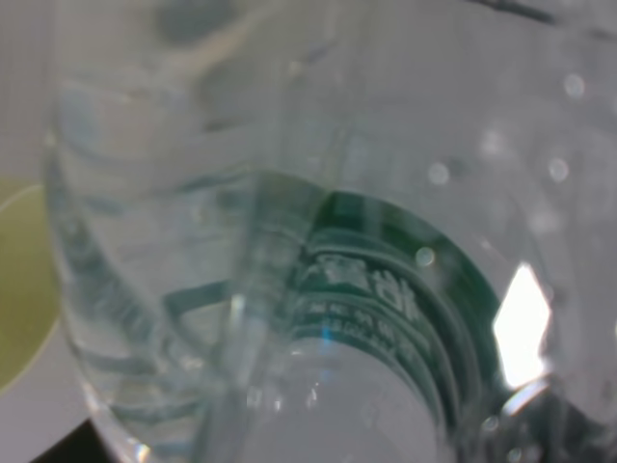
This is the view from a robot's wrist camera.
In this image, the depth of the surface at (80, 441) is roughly 8.3 cm.
